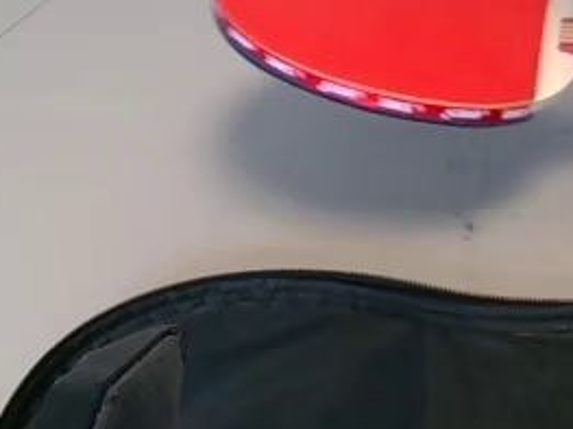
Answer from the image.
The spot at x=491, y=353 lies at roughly 12.6 in from the camera.
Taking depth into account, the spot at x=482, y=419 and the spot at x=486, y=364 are 1.0 in apart.
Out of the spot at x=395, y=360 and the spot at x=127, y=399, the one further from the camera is the spot at x=395, y=360.
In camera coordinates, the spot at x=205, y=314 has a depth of 13.8 in.
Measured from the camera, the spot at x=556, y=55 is 15.8 in away.
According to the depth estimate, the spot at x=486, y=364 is 12.4 in from the camera.
